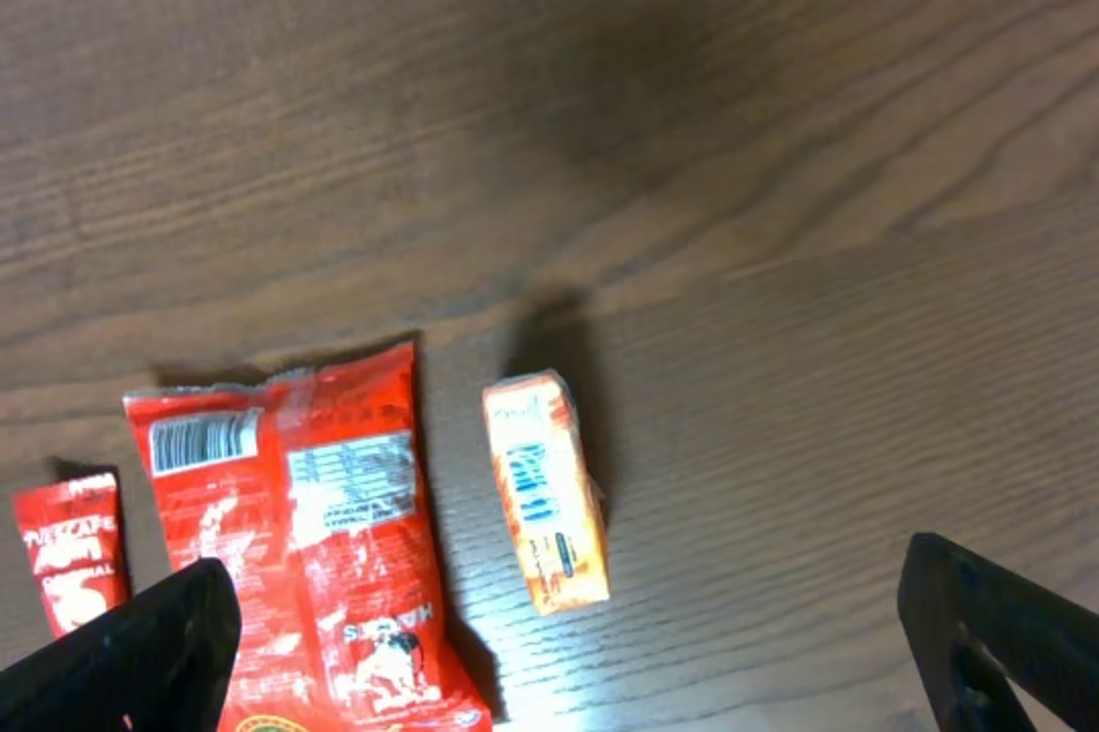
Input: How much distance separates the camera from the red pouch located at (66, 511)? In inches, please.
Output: Close to 10.2 in.
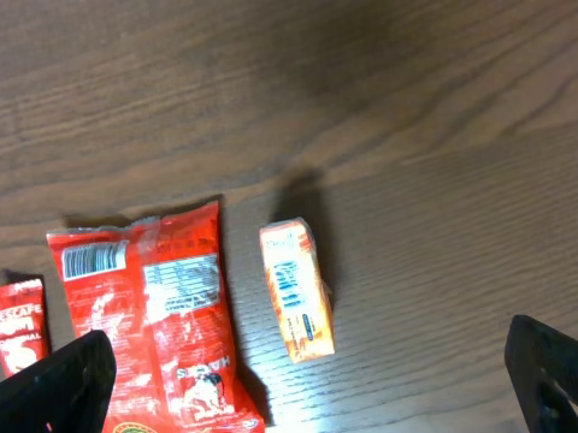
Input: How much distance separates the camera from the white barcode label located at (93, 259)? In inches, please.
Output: Close to 9.3 in.
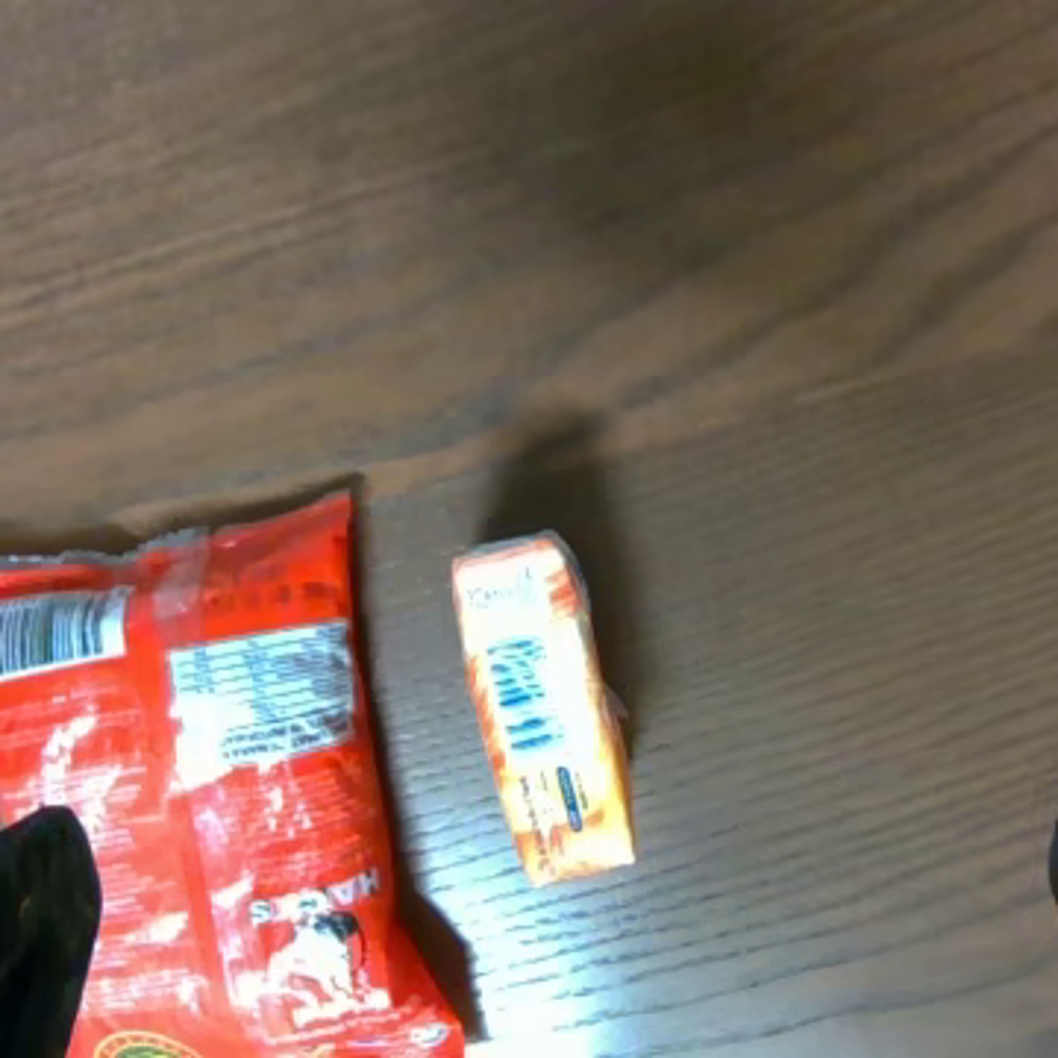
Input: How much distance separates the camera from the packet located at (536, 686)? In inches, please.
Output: Close to 8.2 in.
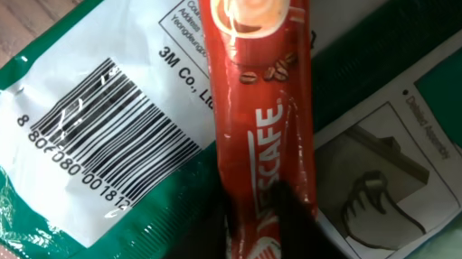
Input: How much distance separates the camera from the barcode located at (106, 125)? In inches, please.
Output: Close to 3.1 in.
